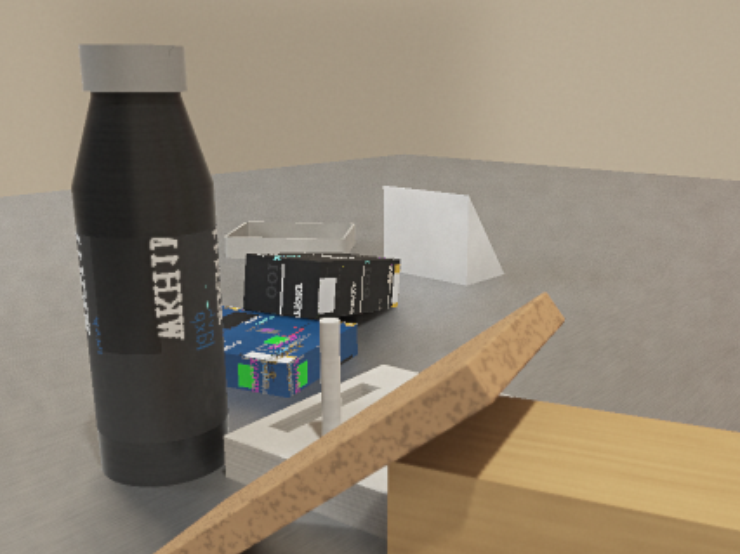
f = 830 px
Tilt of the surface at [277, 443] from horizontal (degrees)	2
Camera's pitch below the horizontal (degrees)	14
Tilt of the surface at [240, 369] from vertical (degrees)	0
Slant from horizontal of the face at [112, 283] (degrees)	90
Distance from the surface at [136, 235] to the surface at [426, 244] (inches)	12.0
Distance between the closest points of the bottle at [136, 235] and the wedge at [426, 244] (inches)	9.8
